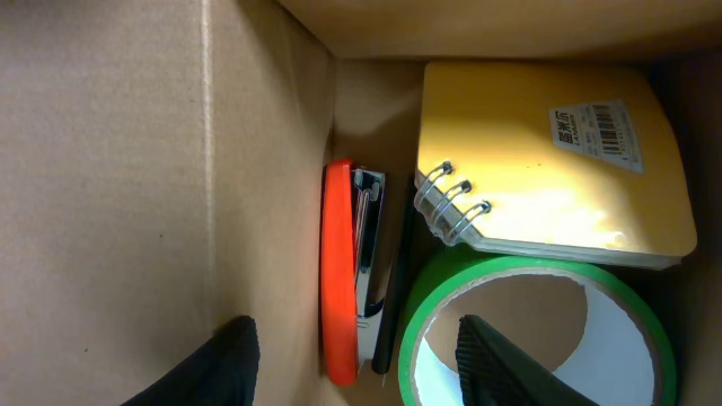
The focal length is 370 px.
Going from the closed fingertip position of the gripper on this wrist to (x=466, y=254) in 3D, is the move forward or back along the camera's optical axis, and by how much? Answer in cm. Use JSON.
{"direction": "forward", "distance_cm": 3.4}

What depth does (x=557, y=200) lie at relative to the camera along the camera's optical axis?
109 mm

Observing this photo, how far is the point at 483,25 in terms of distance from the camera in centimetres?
10.6

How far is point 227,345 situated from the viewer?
7.6 cm

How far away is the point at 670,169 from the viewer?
4.30 inches

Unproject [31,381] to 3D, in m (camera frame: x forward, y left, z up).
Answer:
(0.100, 0.091, -0.049)

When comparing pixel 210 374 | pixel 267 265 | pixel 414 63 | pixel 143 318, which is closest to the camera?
pixel 210 374

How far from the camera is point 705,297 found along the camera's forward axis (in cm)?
11.0

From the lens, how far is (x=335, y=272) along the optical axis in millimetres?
160

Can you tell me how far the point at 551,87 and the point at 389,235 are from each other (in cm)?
8.6

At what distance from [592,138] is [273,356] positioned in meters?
0.12

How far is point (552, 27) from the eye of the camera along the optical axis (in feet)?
0.34

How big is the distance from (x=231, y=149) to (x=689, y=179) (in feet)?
0.46

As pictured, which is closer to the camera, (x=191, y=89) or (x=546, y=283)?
(x=191, y=89)

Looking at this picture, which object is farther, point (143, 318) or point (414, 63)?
point (414, 63)

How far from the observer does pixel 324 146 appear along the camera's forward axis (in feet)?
0.51

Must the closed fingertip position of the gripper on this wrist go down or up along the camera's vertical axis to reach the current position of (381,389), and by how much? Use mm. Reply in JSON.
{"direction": "down", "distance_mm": 61}

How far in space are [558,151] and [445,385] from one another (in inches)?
4.24

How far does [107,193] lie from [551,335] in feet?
0.59

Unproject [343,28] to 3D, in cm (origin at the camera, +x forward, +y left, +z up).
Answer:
(11.6, 0.6, 5.6)

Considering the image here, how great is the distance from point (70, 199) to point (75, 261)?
0.051 ft

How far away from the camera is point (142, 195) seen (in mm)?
81

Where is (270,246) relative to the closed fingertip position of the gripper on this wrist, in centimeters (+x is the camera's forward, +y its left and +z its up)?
(1.5, 2.6, 2.1)

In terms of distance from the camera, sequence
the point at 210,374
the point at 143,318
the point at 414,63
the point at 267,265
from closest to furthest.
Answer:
the point at 210,374
the point at 143,318
the point at 267,265
the point at 414,63

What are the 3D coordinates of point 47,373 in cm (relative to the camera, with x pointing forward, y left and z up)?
(9.8, 8.4, -4.6)

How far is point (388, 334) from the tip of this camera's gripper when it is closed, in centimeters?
7.4
